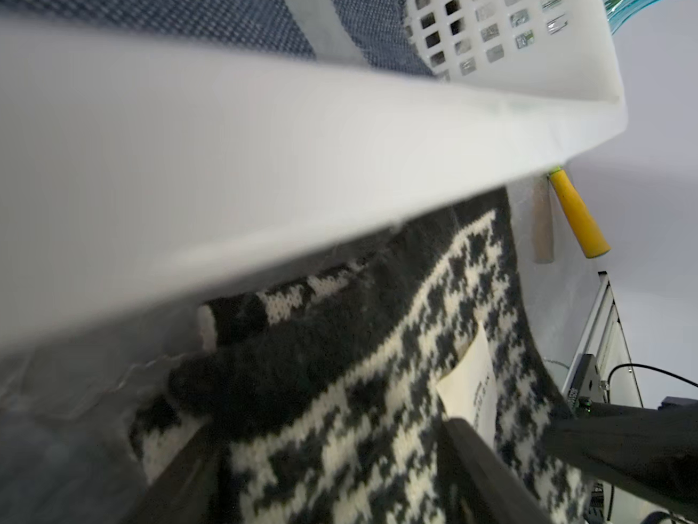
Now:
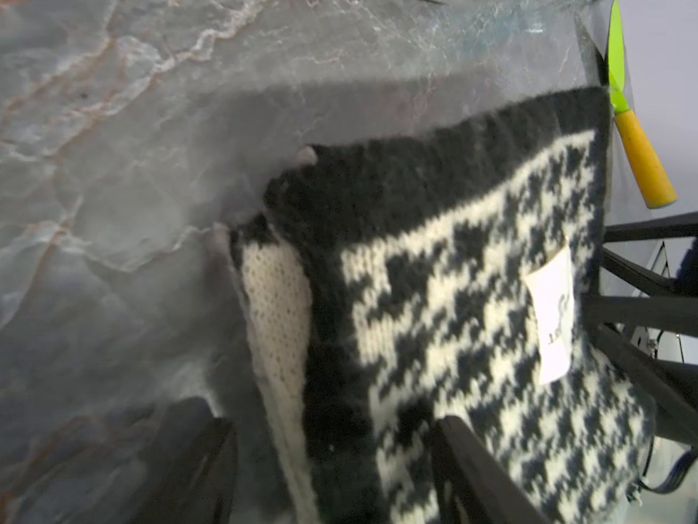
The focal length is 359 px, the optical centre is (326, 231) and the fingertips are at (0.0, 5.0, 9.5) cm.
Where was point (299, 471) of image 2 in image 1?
out of view
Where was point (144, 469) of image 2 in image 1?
out of view
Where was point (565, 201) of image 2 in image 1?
[473, 289]
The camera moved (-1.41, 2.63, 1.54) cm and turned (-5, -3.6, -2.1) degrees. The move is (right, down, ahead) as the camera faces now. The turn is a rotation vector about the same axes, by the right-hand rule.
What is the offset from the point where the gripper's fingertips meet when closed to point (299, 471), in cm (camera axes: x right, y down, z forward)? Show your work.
In image 1: out of view, so can't triangulate
Depth ≈ 9.5 cm
Right of the camera ≈ -0.7 cm
Down from the camera ≈ 6.0 cm
Offset = (right, down, depth) − fingertips = (-0.7, 6.0, 9.5) − (0.0, 5.0, 9.5) = (-0.7, 1.0, 0.0) cm
Would closing now pinch that exact spot? yes
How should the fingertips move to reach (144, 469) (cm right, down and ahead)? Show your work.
In image 1: out of view, so can't triangulate
Depth ≈ 8.7 cm
Right of the camera ≈ -4.4 cm
Down from the camera ≈ 5.4 cm
Offset = (right, down, depth) − fingertips = (-4.4, 5.4, 8.7) − (0.0, 5.0, 9.5) = (-4.4, 0.4, -0.8) cm
Would closing now pinch that exact spot? maybe
